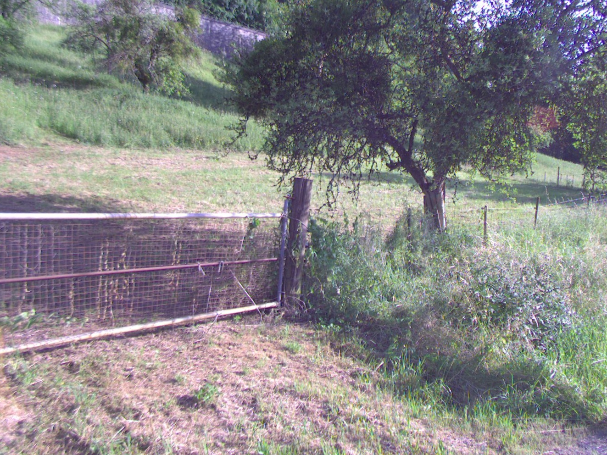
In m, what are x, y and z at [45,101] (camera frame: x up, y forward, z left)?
(6.34, 24.23, 13.40)

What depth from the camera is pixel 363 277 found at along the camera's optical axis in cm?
615

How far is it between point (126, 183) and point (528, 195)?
56.2 ft

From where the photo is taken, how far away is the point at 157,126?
25.5 m

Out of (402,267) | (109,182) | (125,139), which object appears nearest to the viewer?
(402,267)

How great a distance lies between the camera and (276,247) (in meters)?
5.81

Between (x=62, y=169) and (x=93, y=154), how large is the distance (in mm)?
3854

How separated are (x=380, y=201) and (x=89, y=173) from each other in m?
10.3

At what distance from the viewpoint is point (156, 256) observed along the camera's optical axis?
26.0ft

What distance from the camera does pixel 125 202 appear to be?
12.5 m

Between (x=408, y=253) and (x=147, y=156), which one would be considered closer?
(x=408, y=253)

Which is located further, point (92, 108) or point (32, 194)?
point (92, 108)

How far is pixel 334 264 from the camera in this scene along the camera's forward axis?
19.4 ft

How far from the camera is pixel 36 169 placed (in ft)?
50.2

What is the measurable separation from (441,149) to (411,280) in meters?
2.70

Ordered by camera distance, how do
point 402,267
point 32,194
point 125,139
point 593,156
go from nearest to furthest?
1. point 402,267
2. point 593,156
3. point 32,194
4. point 125,139

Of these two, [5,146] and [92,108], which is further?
[92,108]

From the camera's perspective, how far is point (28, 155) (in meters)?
17.5

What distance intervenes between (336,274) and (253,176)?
14.5 metres

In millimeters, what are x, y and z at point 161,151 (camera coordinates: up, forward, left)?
(3811, 23944, 7355)

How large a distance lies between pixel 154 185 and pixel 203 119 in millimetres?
15110

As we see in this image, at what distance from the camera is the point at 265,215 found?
5.44 m

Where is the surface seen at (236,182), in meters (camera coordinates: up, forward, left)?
(1.73, 18.20, 2.66)
